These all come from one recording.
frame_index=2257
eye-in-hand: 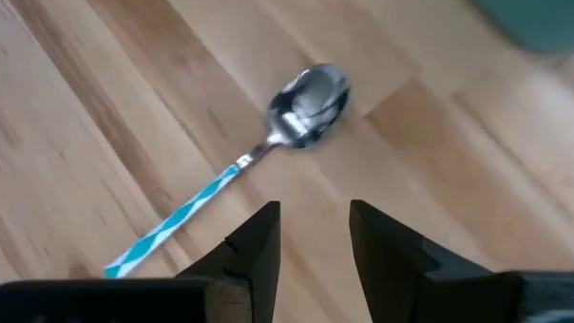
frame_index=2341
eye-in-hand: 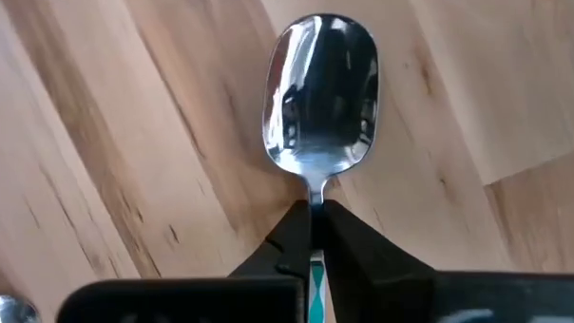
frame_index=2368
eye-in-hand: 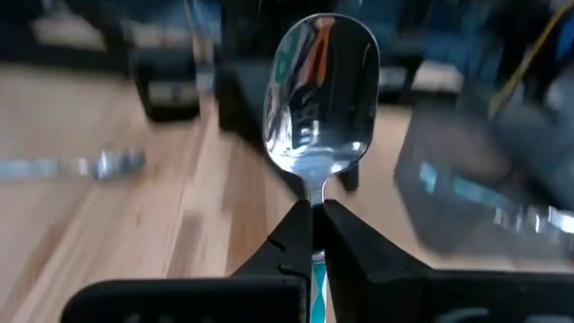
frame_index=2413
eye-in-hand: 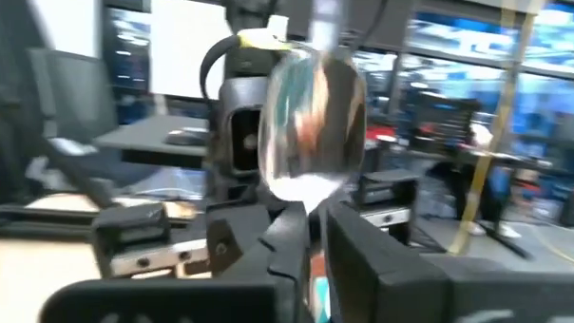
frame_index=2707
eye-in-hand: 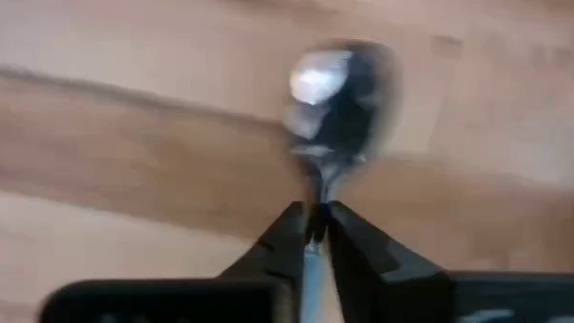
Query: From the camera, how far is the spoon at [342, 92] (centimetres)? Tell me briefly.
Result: Maybe 9.1 centimetres.
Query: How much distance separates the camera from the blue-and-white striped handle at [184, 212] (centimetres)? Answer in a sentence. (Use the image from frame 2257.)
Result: It's about 17.9 centimetres away.
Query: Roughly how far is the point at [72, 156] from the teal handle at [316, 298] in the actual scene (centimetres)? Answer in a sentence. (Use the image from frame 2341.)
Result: They're about 10.4 centimetres apart.
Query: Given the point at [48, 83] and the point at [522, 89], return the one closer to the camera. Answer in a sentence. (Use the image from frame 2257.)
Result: The point at [522, 89] sits closer.
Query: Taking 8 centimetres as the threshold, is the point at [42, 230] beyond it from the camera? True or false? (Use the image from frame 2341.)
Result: true
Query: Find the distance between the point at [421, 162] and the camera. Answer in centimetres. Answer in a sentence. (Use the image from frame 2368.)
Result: The point at [421, 162] sits about 37.7 centimetres away.
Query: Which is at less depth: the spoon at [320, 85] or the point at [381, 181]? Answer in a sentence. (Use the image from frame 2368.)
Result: I'd say the spoon at [320, 85].
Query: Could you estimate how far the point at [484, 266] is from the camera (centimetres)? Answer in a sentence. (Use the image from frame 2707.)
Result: Its depth is about 11.6 centimetres.
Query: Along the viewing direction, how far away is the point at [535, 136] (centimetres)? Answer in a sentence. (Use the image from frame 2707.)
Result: It's roughly 10.4 centimetres from the lens.
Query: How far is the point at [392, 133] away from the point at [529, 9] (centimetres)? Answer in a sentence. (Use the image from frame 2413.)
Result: I'd say 227.2 centimetres.
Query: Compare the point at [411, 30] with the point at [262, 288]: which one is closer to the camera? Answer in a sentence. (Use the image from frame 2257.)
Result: The point at [262, 288] is nearer the lens.
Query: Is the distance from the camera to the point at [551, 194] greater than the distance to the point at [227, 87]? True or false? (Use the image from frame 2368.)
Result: true
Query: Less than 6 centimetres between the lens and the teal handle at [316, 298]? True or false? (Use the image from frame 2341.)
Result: false
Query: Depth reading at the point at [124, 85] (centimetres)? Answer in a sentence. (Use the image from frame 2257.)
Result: The camera is 20.2 centimetres from the point at [124, 85].
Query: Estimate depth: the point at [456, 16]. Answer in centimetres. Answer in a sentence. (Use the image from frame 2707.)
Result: I'd say 9.5 centimetres.
